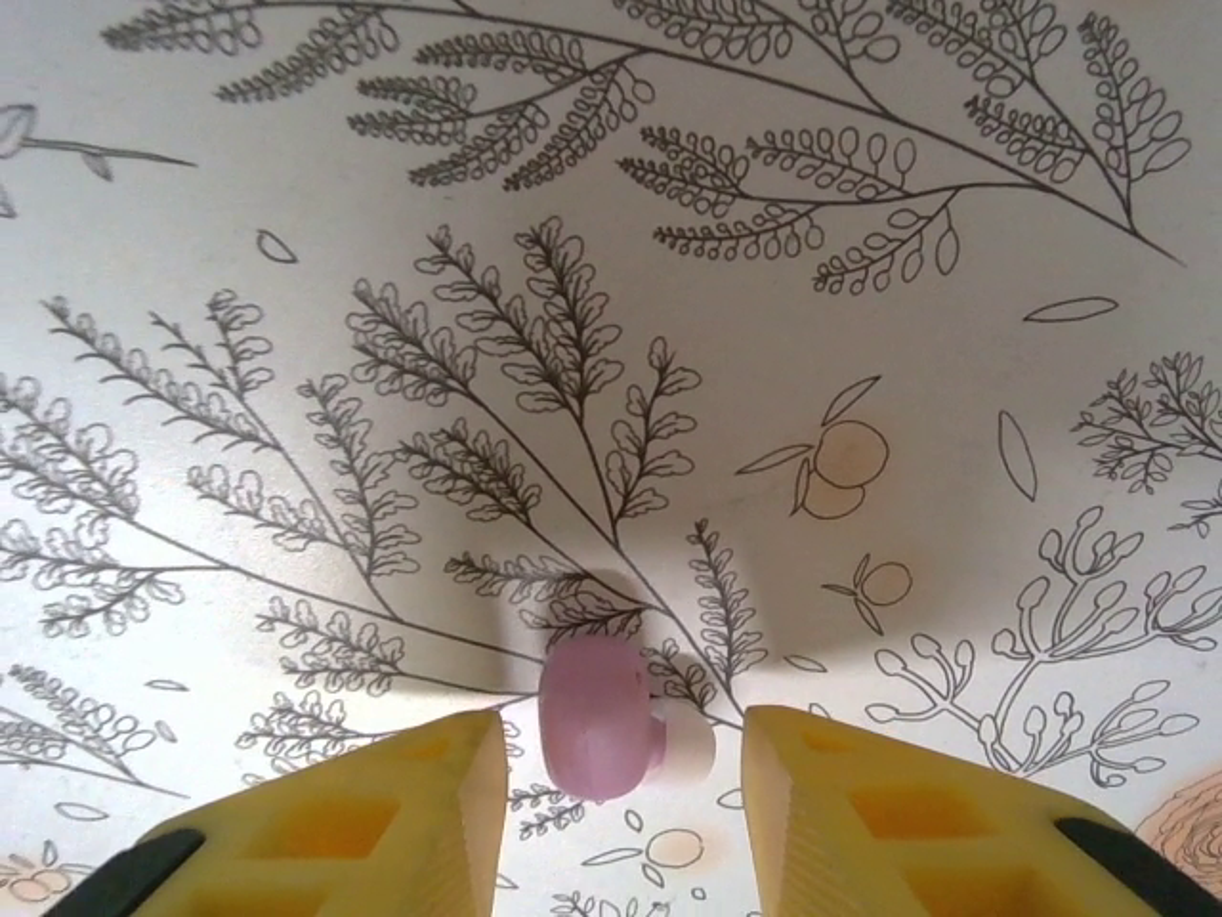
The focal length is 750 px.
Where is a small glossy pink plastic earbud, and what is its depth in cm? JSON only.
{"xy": [613, 740], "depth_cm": 9.3}
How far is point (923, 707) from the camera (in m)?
0.108
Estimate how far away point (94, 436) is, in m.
0.083
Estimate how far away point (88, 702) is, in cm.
9.7
